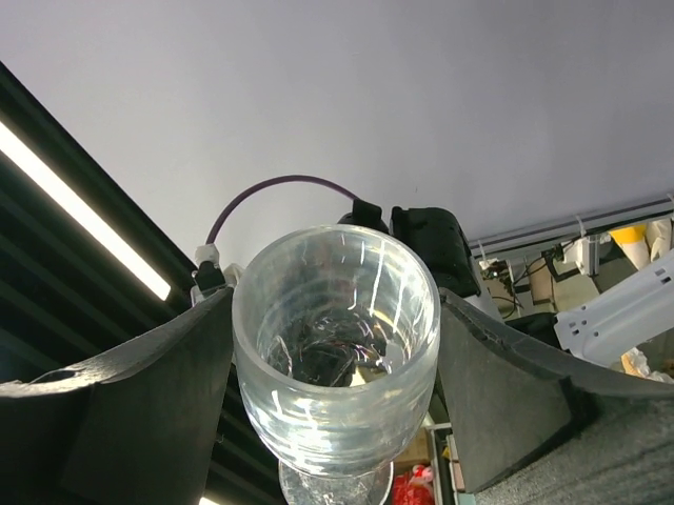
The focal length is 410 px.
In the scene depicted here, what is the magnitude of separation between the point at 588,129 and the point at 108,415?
72.0 centimetres

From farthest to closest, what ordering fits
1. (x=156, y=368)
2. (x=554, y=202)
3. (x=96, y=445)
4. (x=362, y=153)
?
(x=554, y=202), (x=362, y=153), (x=156, y=368), (x=96, y=445)

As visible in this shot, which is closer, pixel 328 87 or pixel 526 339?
pixel 526 339

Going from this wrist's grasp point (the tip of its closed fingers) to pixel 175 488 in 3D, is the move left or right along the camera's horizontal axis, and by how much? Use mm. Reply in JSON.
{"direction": "left", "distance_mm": 36}

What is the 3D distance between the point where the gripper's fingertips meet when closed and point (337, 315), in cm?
2.4

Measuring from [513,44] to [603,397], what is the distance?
0.597 meters

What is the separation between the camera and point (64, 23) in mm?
537

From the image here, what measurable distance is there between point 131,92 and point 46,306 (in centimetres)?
157.9

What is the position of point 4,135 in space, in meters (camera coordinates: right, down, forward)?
(-1.401, -0.501, 1.717)

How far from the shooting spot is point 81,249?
6.427 ft

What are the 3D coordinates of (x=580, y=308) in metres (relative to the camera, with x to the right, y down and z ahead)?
(0.269, 0.061, 0.449)

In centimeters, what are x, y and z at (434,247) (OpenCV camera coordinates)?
(8.2, -0.5, 34.5)

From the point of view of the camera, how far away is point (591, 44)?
1.741ft

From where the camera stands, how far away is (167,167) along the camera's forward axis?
0.689m

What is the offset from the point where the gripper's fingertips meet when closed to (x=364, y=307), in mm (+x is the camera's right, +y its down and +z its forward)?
(13, 5, 17)

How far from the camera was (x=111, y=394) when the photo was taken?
0.068 meters

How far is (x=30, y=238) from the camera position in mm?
1742

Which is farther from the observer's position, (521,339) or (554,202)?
(554,202)

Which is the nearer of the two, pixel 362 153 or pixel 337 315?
pixel 337 315

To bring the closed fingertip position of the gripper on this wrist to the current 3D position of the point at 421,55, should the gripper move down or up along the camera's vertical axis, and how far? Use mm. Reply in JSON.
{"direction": "up", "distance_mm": 284}

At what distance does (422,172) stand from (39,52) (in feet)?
1.918

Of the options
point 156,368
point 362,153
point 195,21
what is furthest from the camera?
point 362,153

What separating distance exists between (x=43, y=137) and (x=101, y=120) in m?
1.678

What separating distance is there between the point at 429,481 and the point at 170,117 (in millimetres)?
3647

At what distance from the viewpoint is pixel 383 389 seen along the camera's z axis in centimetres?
11.6

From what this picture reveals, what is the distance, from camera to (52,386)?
64mm

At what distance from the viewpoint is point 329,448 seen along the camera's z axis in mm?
127
